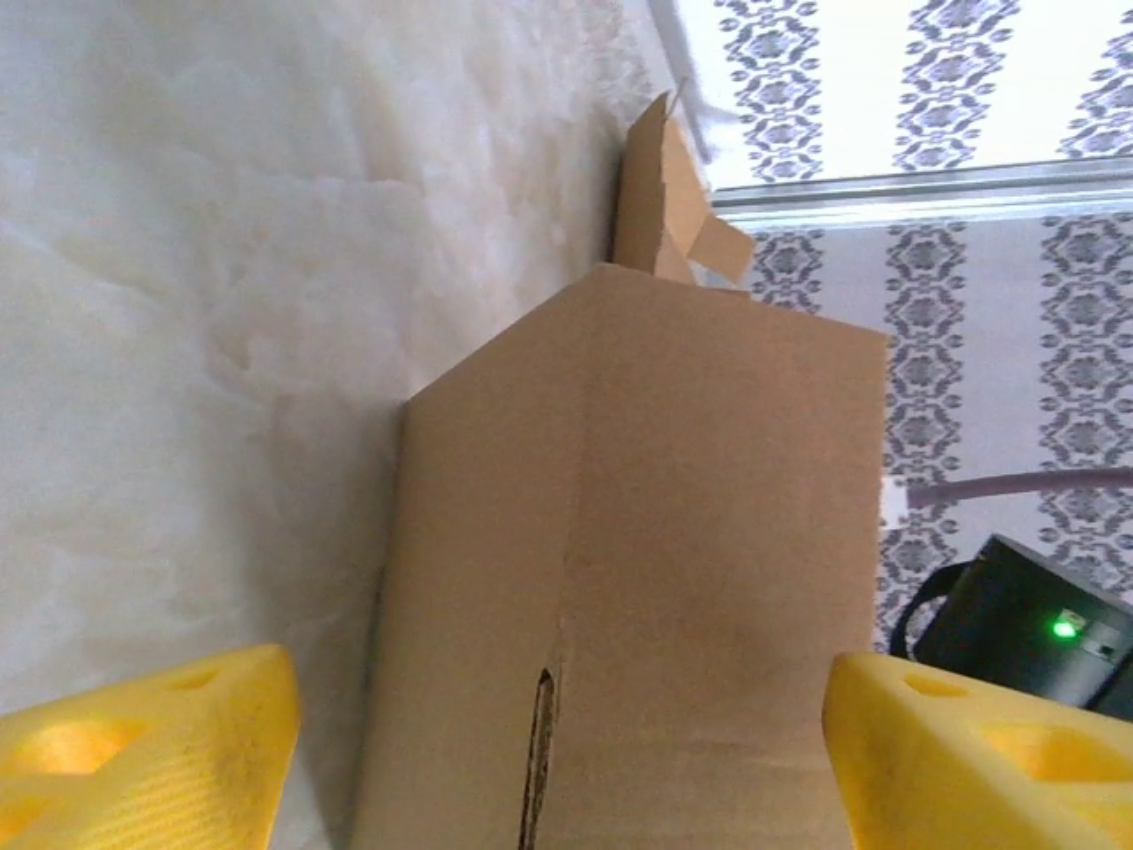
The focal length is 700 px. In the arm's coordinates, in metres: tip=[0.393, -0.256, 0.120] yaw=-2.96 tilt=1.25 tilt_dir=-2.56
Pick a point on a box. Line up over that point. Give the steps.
Box: pixel (562, 762)
Going straight down, the gripper lands at: (46, 596)
Gap right in the picture ≈ 0.000 m
Gap up in the picture ≈ -0.010 m
Picture right, in the arm's axes = (cos(yaw), sin(yaw)) = (cos(-2.96), sin(-2.96)) = (-0.984, -0.181)
Picture up, in the arm's axes = (-sin(yaw), cos(yaw)) = (0.181, -0.984)
Move = gap right * picture right + gap up * picture up = 0.000 * (-0.984, -0.181) + (-0.010) * (0.181, -0.984) = (-0.002, 0.010) m
New position = tip + move = (0.393, -0.256) + (-0.002, 0.010) = (0.391, -0.246) m
Distance to move = sqrt((-0.002)^2 + 0.010^2) = 0.010 m
Lined up already (within 0.02 m)? 0.010 < 0.02, so yes
